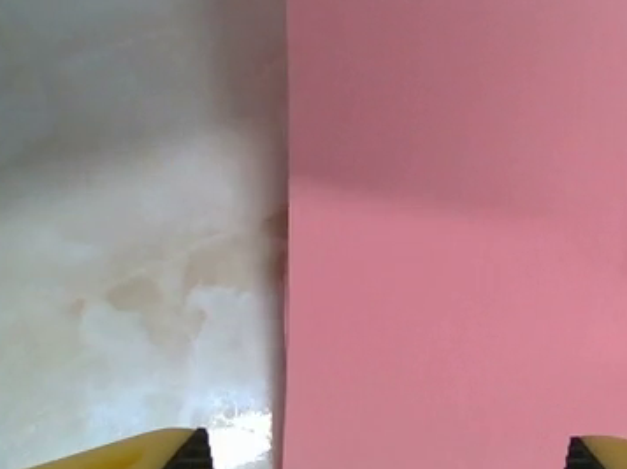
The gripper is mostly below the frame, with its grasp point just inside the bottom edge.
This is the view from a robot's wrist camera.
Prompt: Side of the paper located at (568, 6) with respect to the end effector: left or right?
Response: Right, I think.

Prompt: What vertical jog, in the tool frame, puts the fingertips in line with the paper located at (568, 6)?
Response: It's 5.2cm up.

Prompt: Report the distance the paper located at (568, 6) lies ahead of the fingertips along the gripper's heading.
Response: 5.1cm forward.

